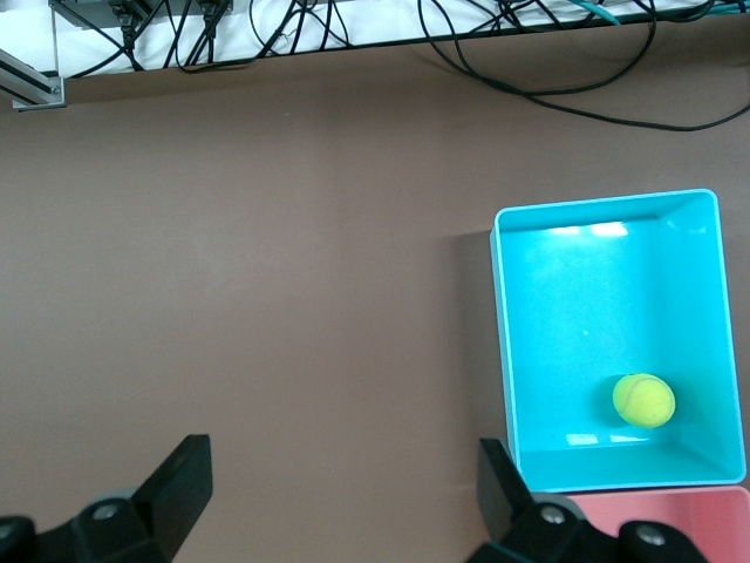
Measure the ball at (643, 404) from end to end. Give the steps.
True size: about 6.5 cm
Edges: (643, 373), (643, 428)
Size in pixels = 428 - 373 = 55 px
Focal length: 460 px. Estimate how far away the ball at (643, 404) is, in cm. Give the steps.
Depth = focal length * true size / size in pixels = 460 * 6.5 / 55 = 54.4 cm
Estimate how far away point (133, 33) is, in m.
0.659
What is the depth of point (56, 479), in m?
0.639
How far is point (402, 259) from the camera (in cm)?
61.2
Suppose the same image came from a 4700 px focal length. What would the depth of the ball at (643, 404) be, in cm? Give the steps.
Depth = focal length * true size / size in pixels = 4700 * 6.5 / 55 = 555.5 cm
